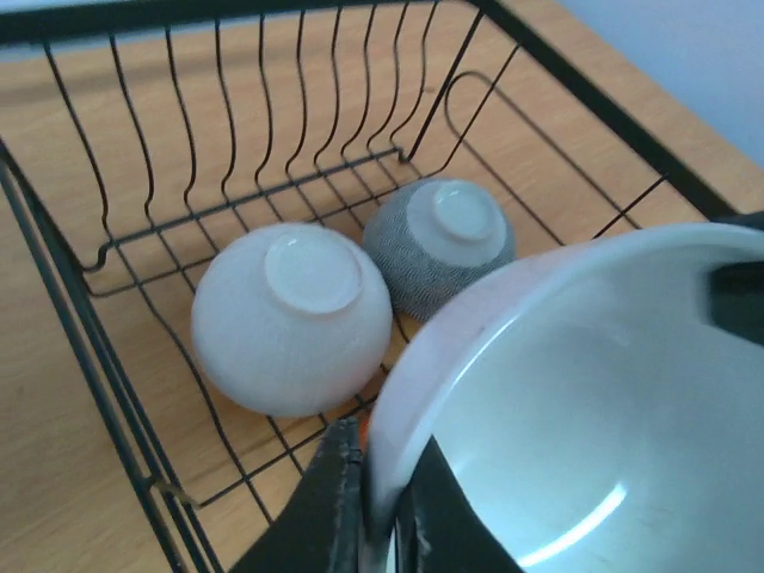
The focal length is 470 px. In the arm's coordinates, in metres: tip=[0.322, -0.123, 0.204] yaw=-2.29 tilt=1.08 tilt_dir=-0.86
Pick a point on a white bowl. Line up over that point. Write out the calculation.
White bowl: pixel (293, 313)
Spot straight below the gripper: (381, 448)
Offset right in the image ≈ -0.017 m
Offset up in the image ≈ 0.092 m
Image right, in the arm's axes = (cos(yaw), sin(yaw)) = (cos(-2.29), sin(-2.29)) = (-0.659, -0.752)
Image up, in the arm's axes = (-sin(yaw), cos(yaw)) = (0.752, -0.659)
Move = offset right × image right + offset up × image up = -0.017 × (-0.659, -0.752) + 0.092 × (0.752, -0.659) = (0.080, -0.048) m
New position = tip + move = (0.322, -0.123) + (0.080, -0.048) = (0.402, -0.171) m
Distance to move = √(0.080² + (-0.048)²) = 0.093 m
Already lined up (within 0.02 m)? 0.093 ≥ 0.02, so no
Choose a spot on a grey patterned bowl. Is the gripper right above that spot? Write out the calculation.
Grey patterned bowl: pixel (442, 233)
Spot straight below the gripper: (381, 448)
Offset right in the image ≈ 0.070 m
Offset up in the image ≈ 0.172 m
Image right, in the arm's axes = (cos(yaw), sin(yaw)) = (cos(-2.29), sin(-2.29)) = (-0.659, -0.752)
Image up, in the arm's axes = (-sin(yaw), cos(yaw)) = (0.752, -0.659)
Move = offset right × image right + offset up × image up = 0.070 × (-0.659, -0.752) + 0.172 × (0.752, -0.659) = (0.083, -0.166) m
New position = tip + move = (0.322, -0.123) + (0.083, -0.166) = (0.405, -0.289) m
Distance to move = √(0.083² + (-0.166)²) = 0.186 m
Lined up (within 0.02 m)? 0.186 ≥ 0.02, so no
